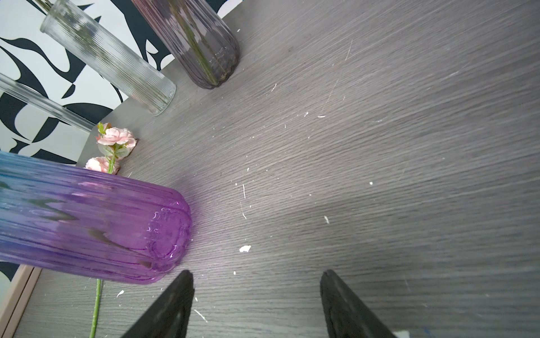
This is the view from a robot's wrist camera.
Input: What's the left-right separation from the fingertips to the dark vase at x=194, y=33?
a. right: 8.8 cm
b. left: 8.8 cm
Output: b
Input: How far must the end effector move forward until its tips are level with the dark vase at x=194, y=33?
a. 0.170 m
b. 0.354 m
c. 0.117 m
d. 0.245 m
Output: d
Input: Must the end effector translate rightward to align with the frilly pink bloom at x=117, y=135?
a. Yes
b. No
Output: b
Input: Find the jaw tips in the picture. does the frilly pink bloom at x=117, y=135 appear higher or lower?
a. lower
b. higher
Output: b
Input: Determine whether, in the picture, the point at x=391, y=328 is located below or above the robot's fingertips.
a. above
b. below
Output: b
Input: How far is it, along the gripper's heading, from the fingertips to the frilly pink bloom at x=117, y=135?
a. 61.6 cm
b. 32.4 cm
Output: b
